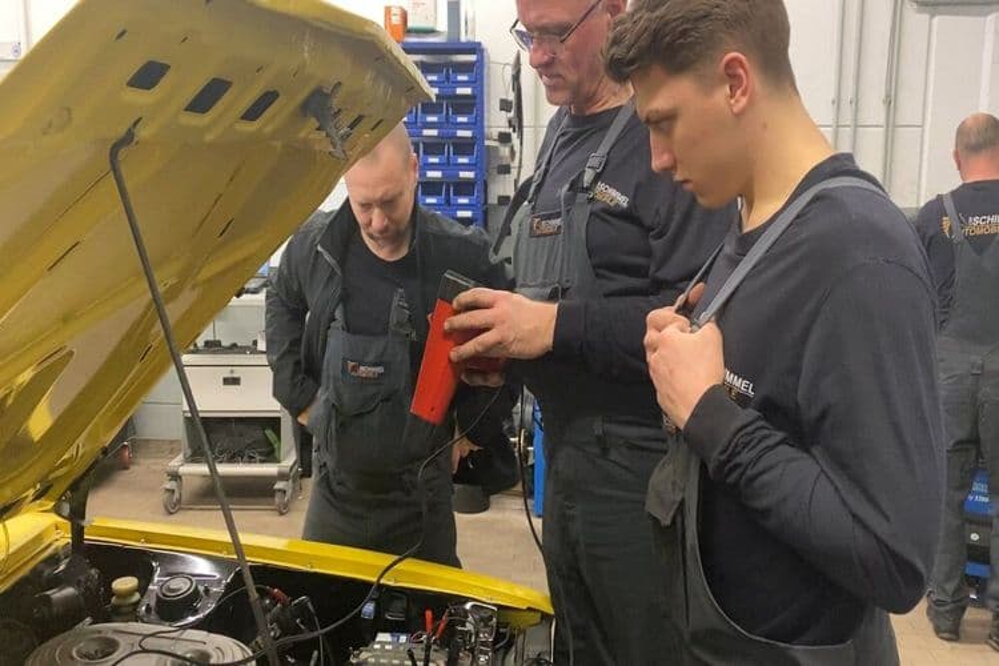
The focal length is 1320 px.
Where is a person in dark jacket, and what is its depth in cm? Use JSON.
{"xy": [374, 357], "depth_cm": 336.2}
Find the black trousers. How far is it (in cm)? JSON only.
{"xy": [382, 517], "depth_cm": 341.3}
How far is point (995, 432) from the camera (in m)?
4.616
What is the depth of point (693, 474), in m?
2.311
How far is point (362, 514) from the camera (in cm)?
342.4
